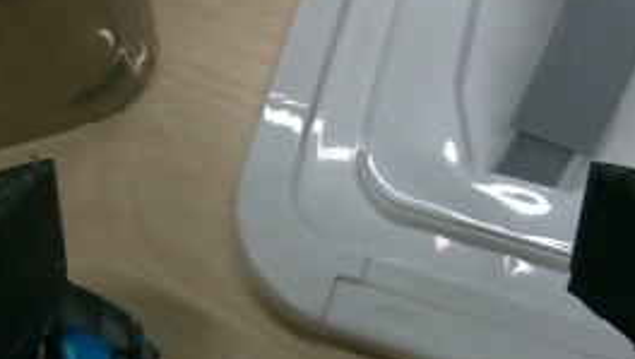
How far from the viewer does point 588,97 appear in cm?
15.4

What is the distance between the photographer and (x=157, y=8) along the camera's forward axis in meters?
0.203

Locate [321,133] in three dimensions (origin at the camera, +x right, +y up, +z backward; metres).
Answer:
(0.001, 0.015, -0.173)

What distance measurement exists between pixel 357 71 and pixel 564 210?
3.09 inches

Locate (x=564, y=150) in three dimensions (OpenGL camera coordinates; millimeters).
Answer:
(72, 9, -161)

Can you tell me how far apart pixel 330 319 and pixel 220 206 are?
0.052 m

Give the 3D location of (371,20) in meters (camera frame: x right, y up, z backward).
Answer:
(0.020, 0.059, -0.192)

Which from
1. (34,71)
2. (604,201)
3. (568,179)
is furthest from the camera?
(568,179)

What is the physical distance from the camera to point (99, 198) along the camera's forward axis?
0.570ft

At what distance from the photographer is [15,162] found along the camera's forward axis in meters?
0.178

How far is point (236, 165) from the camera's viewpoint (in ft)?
0.588

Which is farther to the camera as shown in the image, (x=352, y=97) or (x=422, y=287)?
(x=352, y=97)

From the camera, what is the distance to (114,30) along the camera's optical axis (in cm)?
15.9

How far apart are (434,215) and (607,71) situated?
6.3cm

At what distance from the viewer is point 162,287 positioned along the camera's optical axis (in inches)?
6.45

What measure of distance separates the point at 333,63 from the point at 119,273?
101 mm

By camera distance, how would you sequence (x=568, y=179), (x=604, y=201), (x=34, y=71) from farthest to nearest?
(x=568, y=179), (x=34, y=71), (x=604, y=201)

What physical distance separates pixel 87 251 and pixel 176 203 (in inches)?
1.29

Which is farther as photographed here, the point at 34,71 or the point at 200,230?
the point at 200,230

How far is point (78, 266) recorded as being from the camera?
0.165 metres

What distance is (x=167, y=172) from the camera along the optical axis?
178 millimetres

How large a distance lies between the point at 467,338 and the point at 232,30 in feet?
0.442

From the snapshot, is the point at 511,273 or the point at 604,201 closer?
the point at 604,201
